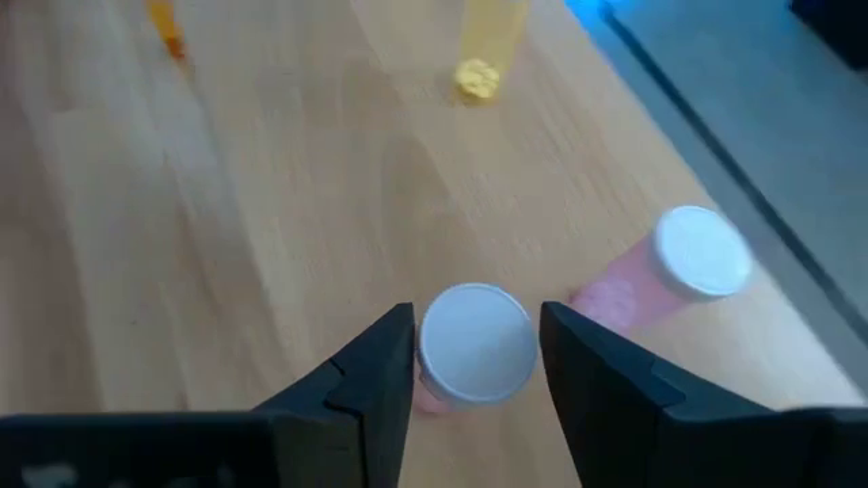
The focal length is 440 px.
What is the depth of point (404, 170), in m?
0.18
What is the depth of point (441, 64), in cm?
21.6
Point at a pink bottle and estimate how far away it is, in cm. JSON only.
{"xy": [685, 266], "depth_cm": 11.1}
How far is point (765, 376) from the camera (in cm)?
16.9
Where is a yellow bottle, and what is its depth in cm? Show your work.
Pixel: (498, 41)
Edges: (461, 45), (514, 53)
Apparent size = √((514 − 461)² + (53 − 45)²) = 54 px
True size ≈ 2.3 cm
Depth = focal length × true size / apparent size = 440 × 2.3 / 54 = 18.7 cm
